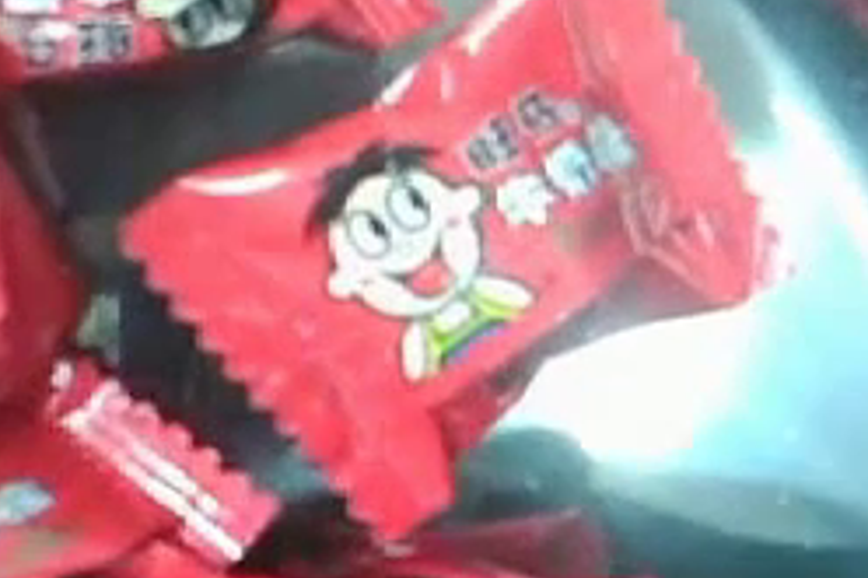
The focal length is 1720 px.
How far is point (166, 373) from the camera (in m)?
0.134
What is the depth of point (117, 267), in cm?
13.3
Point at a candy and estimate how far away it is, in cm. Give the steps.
Location: (376, 267)
Endpoints: (247, 385), (706, 89)
Size in the image = sqrt((706 - 247)^2 + (385 - 89)^2) = 546 px
True size ≈ 4.2 cm
Distance = focal length * true size / size in the image = 1720 * 4.2 / 546 = 13.2 cm
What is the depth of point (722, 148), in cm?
13.5
